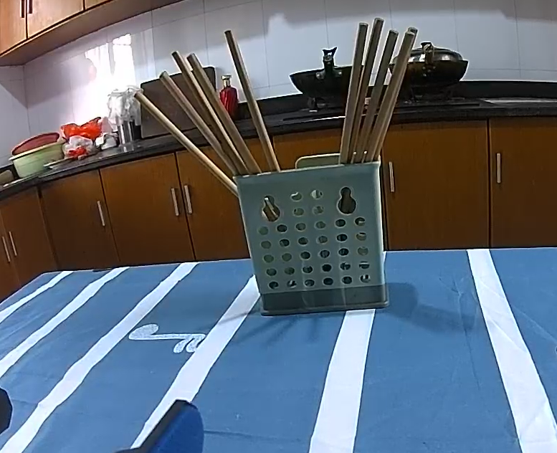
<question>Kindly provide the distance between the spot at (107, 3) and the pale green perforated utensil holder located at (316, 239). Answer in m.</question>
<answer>1.92 meters</answer>
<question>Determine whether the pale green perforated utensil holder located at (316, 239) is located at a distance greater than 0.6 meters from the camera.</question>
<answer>no</answer>
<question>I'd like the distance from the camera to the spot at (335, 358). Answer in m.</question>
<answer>0.34 meters</answer>
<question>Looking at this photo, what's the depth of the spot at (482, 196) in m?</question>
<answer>1.43 meters</answer>
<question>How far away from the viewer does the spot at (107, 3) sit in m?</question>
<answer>1.75 meters</answer>
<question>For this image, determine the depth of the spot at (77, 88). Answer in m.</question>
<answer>2.29 meters</answer>
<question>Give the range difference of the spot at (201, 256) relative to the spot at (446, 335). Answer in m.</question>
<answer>1.39 meters</answer>
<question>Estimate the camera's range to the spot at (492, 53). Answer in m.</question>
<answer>1.76 meters</answer>
